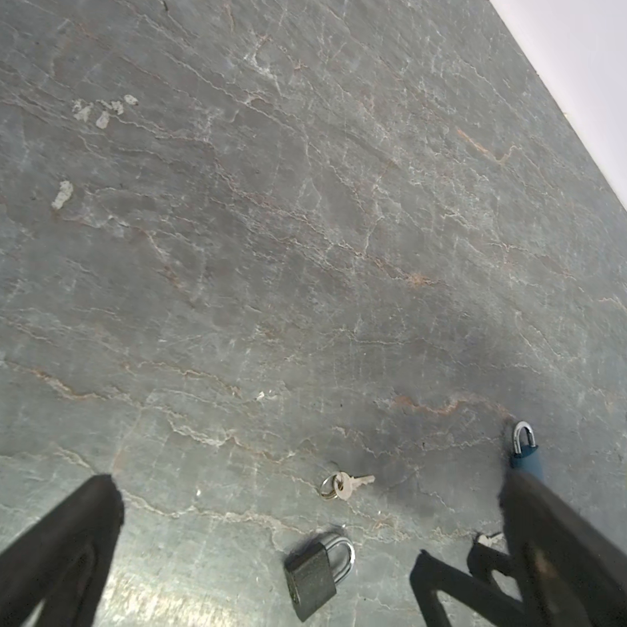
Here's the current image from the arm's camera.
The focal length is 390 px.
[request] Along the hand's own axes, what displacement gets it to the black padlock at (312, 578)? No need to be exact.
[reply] About 0 in to the right, 7 in down and 3 in forward.
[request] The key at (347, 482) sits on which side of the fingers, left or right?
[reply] Right, I think.
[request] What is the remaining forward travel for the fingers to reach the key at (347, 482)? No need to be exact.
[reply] 5 in or so.
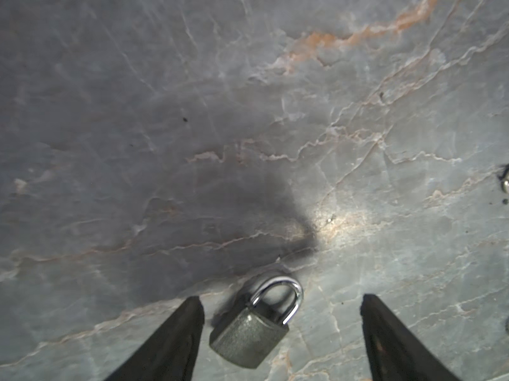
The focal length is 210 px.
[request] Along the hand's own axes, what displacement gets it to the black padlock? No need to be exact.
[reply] About 0 in to the left, 1 in down and 0 in forward.
